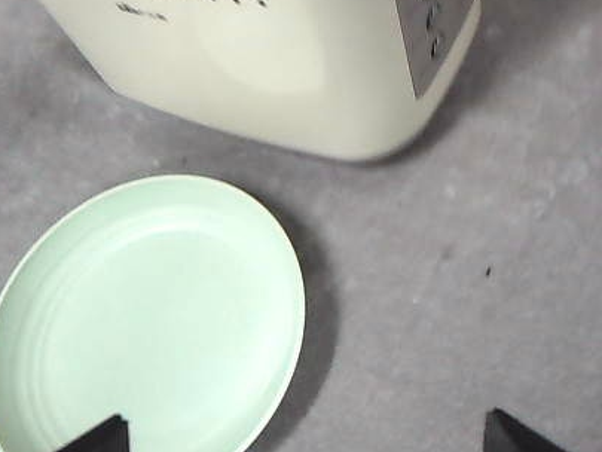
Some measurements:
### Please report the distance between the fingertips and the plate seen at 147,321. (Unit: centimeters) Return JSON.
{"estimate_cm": 29.6}

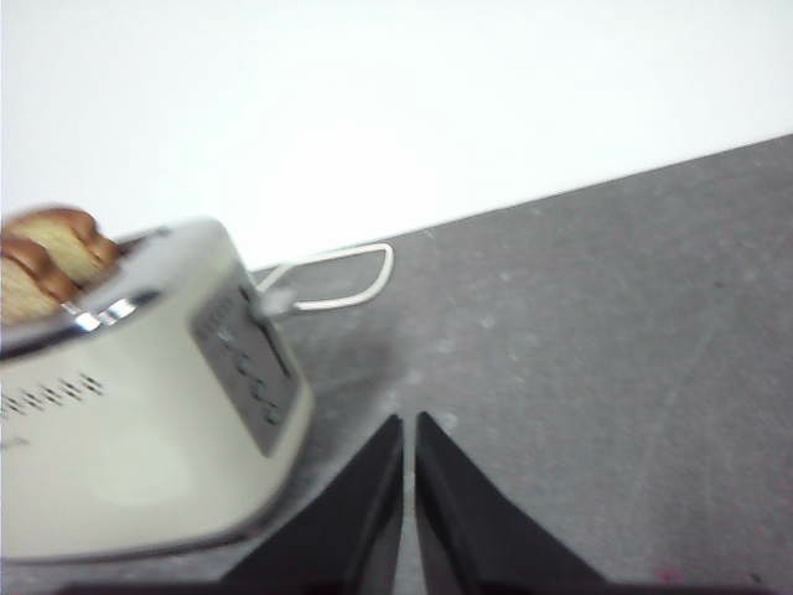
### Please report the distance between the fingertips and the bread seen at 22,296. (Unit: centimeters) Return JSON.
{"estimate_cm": 29.8}

